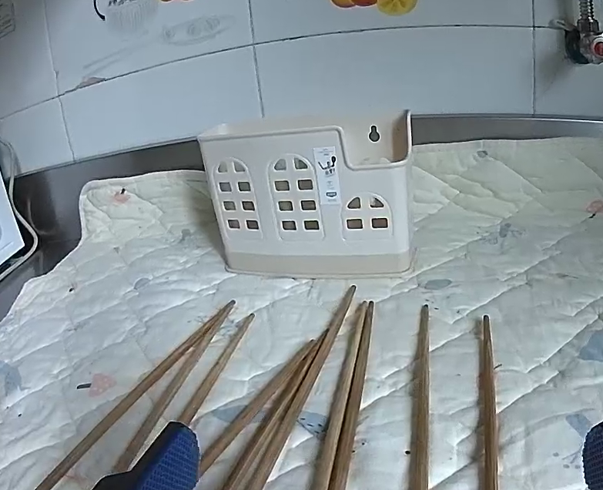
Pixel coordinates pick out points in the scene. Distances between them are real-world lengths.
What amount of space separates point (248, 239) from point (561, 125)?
372mm

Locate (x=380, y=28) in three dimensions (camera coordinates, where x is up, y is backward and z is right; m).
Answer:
(0.255, -0.510, 0.083)

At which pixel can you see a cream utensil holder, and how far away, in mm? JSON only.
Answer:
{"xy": [312, 201], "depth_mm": 420}

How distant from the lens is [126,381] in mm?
351

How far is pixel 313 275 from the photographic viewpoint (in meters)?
0.454

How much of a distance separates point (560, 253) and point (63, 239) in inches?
28.91

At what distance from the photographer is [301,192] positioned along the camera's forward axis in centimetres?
42.0

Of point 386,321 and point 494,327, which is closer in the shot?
point 494,327

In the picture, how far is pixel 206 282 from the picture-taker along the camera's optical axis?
1.575ft

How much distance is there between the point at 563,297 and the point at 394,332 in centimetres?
14.9

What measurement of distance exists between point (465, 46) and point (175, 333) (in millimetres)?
435

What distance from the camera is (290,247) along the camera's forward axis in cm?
45.1

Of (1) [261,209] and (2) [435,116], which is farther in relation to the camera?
(2) [435,116]

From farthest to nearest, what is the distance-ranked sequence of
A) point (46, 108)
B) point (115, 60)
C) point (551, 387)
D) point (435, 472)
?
point (46, 108)
point (115, 60)
point (551, 387)
point (435, 472)

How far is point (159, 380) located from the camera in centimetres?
34.8

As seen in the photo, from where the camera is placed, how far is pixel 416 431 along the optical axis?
0.258 m

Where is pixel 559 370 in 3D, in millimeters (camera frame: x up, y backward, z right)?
(-83, -275, 171)

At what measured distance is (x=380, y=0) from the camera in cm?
49.5
